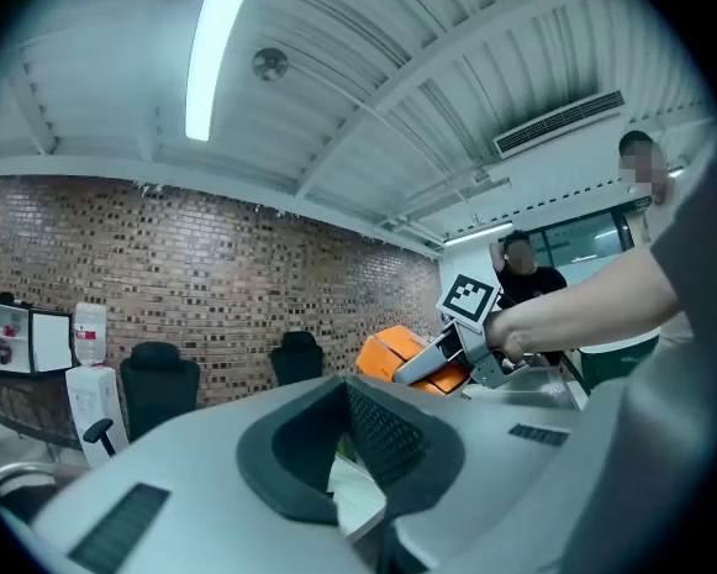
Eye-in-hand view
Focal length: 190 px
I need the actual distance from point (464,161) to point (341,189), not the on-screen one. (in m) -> Straight line: 2.20 meters.
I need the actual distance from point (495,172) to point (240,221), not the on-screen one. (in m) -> Straight line: 3.74 meters.
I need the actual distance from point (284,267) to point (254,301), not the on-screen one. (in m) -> Straight line: 0.67 meters.
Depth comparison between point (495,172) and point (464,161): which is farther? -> Point (464,161) is further away.
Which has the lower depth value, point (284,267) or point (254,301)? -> Closer: point (254,301)
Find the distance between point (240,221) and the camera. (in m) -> 2.27 meters from the camera.
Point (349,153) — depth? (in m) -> That's 2.40 meters.
